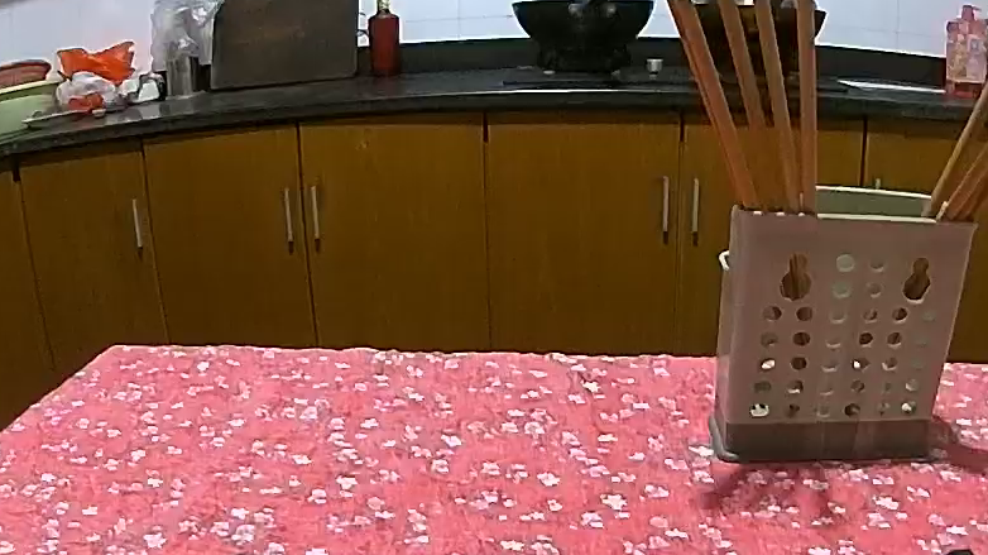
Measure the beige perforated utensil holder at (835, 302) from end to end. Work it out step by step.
Physical span ≈ 15.5 cm
Edges: (834, 458), (851, 188)
Span in pixels = √((851 - 834)² + (458 - 188)²) = 271 px
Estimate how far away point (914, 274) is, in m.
0.40
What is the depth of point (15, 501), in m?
0.34
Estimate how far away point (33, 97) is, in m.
1.61
